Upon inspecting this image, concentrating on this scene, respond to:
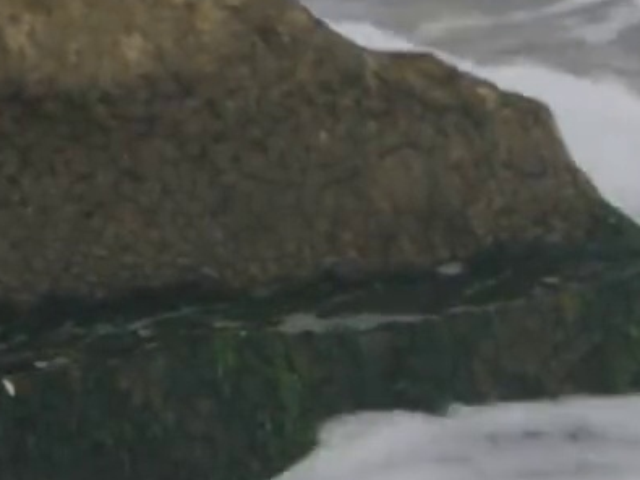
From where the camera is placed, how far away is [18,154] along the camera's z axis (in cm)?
309

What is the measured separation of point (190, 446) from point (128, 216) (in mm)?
363

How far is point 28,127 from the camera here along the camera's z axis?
10.1 ft

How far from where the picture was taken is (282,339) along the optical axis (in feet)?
10.2

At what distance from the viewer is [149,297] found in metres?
3.16

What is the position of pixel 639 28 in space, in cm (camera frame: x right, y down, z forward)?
(93, -62, 685)

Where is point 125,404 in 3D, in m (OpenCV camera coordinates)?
(-0.25, 0.21, 2.95)

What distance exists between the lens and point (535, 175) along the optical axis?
3460 mm

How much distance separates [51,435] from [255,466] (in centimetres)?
28

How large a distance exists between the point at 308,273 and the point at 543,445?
16.1 inches

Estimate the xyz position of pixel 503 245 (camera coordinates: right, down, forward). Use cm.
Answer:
(27, 1, 341)

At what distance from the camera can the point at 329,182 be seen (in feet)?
10.8

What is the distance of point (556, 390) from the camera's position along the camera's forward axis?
3.29m

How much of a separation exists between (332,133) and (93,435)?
2.05 ft

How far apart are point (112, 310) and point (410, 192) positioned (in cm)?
50

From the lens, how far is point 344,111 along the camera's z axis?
332 cm

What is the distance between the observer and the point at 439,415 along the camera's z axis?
3.18 m

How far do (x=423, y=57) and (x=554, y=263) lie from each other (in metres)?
0.35
